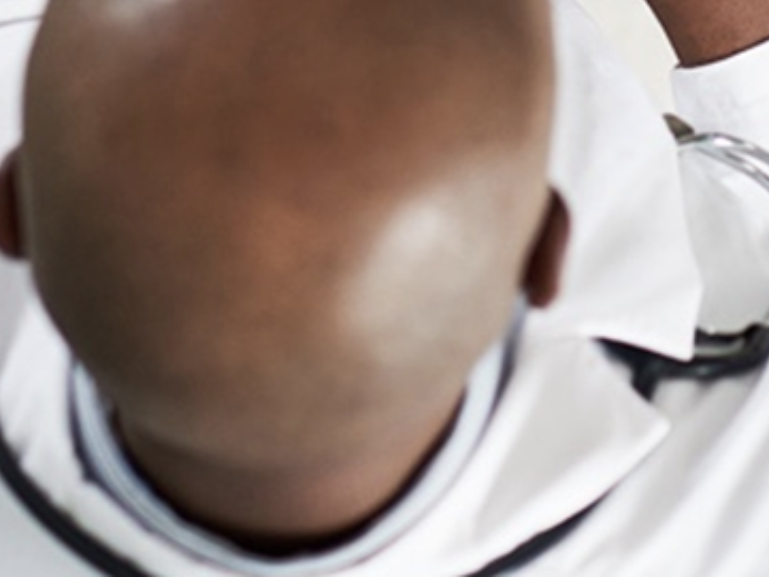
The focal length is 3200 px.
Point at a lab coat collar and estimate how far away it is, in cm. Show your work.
Position in the image: (550, 352)
Edge pixels: (33, 473), (697, 275)
Size in the image = sqrt((697 - 33)^2 + (473 - 275)^2) = 693 px
Real size: about 20.4 cm
Depth = focal length * real size / size in the image = 3200 * 20.4 / 693 = 94.2 cm
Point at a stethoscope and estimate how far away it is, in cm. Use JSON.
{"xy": [631, 356], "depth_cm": 99.5}
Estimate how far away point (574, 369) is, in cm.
95.0
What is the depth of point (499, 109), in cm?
79.6
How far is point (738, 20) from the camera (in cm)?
120.6
